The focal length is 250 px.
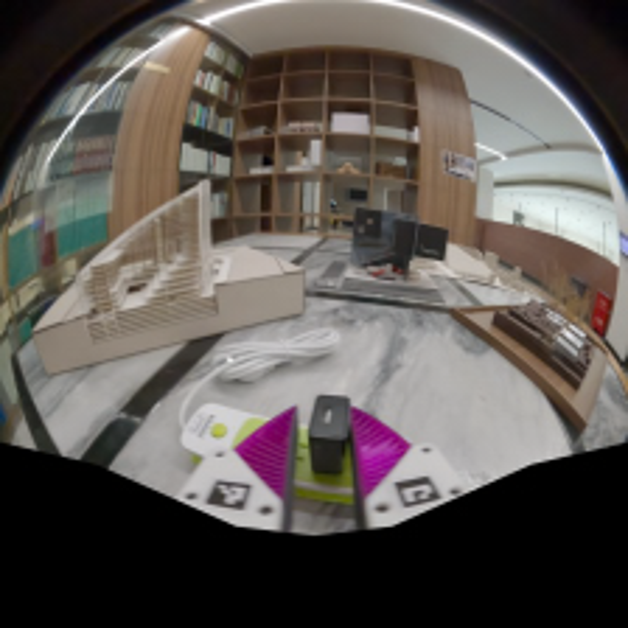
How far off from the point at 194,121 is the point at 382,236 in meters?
2.236

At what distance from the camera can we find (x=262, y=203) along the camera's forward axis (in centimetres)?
356.1

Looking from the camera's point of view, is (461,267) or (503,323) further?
(461,267)

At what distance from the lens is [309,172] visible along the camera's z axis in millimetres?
2433

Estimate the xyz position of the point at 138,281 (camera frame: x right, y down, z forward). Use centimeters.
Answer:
(-32.6, -5.9, 36.6)

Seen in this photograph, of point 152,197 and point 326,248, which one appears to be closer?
point 326,248

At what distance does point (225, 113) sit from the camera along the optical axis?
83.60 inches

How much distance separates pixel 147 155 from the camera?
1.161 meters

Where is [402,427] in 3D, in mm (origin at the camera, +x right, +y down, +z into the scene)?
(94, 123, 231)

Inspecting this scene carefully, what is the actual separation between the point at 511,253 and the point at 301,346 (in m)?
6.879

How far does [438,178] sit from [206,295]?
277.4 cm

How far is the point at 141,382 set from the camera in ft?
0.854

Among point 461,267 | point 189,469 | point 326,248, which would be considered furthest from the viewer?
point 326,248

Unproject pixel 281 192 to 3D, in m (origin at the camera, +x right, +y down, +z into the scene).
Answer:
(-0.468, -1.736, 3.190)

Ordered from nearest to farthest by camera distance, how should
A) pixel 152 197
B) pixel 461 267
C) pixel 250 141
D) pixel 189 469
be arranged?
pixel 189 469 → pixel 461 267 → pixel 152 197 → pixel 250 141

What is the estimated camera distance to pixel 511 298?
0.671 meters

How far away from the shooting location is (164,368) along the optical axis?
0.970 feet

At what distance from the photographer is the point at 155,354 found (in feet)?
1.055

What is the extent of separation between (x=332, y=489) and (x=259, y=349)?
0.651ft

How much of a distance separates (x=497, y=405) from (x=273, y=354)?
0.315 metres

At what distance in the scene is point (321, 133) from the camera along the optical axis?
2.211 metres

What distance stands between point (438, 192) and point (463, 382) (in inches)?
104.56
